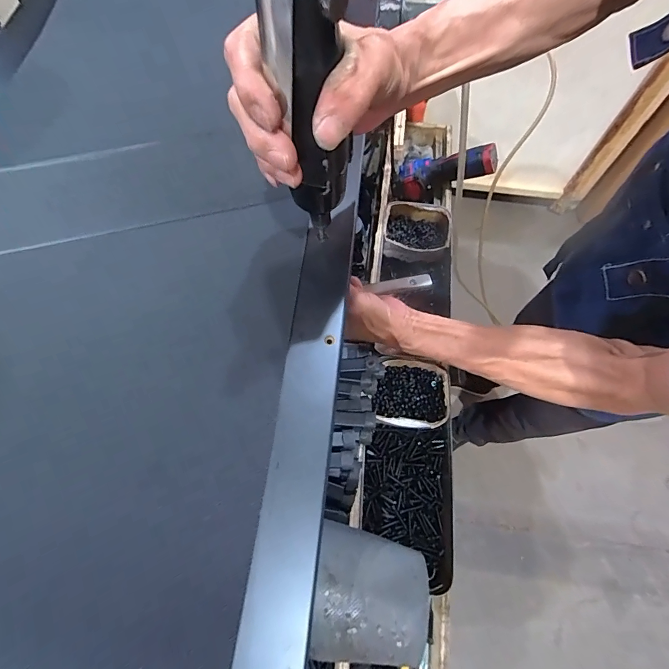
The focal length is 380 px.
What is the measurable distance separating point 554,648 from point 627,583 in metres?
0.261

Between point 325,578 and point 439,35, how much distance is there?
1.378 ft

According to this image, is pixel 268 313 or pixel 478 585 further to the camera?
pixel 478 585

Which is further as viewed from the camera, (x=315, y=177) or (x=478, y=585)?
(x=478, y=585)

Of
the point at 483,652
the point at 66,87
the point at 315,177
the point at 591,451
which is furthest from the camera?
the point at 591,451

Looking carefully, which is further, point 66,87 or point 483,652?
point 483,652

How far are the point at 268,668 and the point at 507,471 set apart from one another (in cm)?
107.7

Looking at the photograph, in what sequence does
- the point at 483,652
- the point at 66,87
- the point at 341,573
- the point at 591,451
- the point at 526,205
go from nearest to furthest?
the point at 341,573 → the point at 66,87 → the point at 483,652 → the point at 591,451 → the point at 526,205

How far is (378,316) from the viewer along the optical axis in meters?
0.416

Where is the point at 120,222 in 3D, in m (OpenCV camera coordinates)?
(-0.212, -0.111, 0.379)

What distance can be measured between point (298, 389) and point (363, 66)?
0.735 feet

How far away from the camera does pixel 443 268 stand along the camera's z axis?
71.2 centimetres

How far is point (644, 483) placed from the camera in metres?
1.125

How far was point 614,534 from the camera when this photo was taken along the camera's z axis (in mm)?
1065

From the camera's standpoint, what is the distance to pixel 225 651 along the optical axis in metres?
0.247

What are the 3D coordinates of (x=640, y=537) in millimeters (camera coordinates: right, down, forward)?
(847, 561, 1057)

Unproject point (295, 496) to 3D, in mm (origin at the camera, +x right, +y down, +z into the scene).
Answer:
(-30, 122, 287)

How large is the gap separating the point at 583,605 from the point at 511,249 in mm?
1134

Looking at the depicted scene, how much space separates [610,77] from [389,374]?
111.2 centimetres

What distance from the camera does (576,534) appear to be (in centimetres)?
107.2

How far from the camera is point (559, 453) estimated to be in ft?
3.865

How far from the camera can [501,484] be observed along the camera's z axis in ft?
3.710

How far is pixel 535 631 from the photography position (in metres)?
1.005
